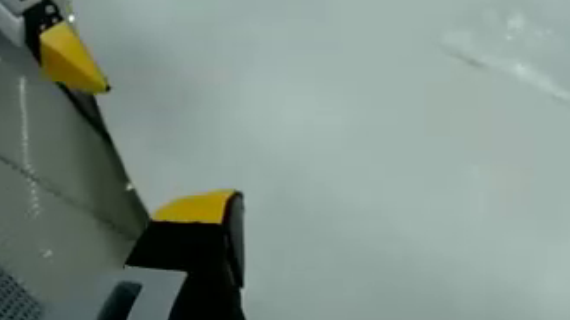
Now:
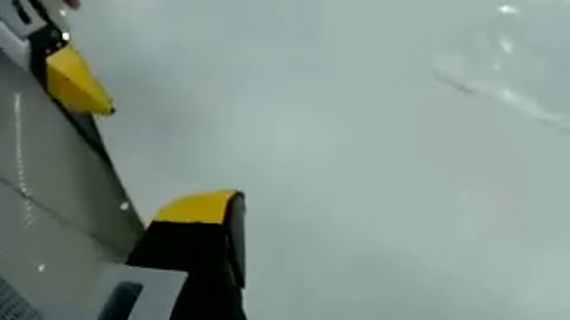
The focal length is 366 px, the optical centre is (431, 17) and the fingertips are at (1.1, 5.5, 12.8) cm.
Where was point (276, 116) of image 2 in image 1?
[280, 92]
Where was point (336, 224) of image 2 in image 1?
[342, 204]
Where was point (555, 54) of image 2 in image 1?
[566, 31]
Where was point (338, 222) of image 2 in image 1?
[344, 202]
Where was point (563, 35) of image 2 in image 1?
out of view
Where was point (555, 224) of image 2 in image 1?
[564, 204]
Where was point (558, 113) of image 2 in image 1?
out of view
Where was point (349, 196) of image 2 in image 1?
[355, 175]
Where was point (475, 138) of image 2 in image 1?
[485, 115]
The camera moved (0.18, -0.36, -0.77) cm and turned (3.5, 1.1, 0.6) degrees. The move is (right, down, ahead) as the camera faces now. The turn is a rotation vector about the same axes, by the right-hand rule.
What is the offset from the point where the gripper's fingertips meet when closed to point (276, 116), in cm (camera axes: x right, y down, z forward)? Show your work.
Same point in image 1: (280, 92)
Lens distortion: too large to triangulate
Depth ~ 23.3 cm
Right of the camera ~ -10.9 cm
Down from the camera ~ 6.9 cm
From the fingertips = (right, down, depth) - fingertips = (-10.9, 6.9, 23.3) - (1.1, 5.5, 12.8) = (-12.0, 1.4, 10.5) cm
Between the fingers? no
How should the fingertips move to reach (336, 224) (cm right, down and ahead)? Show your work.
Same point in image 1: (342, 204)
Lens distortion: too large to triangulate
Depth ~ 17.1 cm
Right of the camera ~ -5.1 cm
Down from the camera ~ 11.2 cm
From the fingertips = (right, down, depth) - fingertips = (-5.1, 11.2, 17.1) - (1.1, 5.5, 12.8) = (-6.2, 5.7, 4.3) cm
Between the fingers? no
